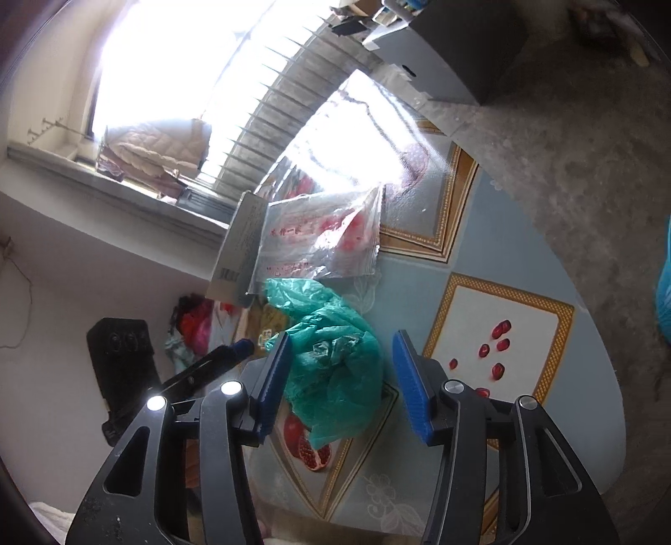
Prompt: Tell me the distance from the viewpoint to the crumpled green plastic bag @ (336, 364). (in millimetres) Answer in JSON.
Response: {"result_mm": 126}

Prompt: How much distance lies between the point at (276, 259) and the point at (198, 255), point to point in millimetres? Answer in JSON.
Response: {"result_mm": 1295}

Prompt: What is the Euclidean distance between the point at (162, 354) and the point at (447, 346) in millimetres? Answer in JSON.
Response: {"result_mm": 1678}

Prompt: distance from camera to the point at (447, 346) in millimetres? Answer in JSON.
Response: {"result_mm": 118}

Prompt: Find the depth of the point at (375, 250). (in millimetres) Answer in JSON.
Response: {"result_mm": 185}

